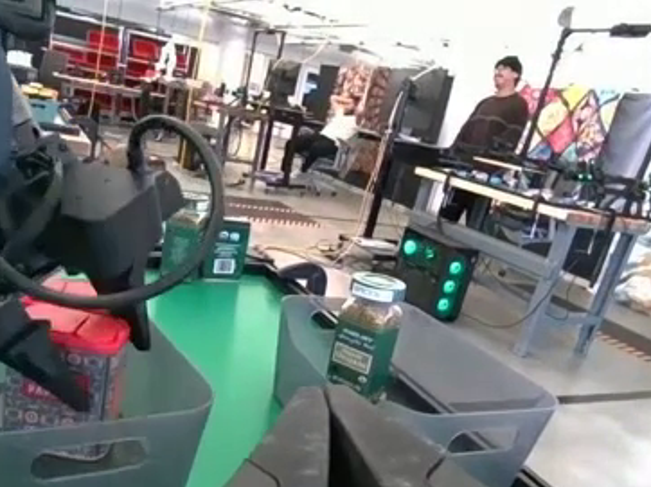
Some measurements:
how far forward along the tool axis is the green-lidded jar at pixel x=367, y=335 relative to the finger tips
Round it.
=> approximately 35 centimeters
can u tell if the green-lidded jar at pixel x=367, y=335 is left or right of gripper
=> right
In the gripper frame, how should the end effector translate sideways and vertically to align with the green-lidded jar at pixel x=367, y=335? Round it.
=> 8 centimeters right, 13 centimeters down
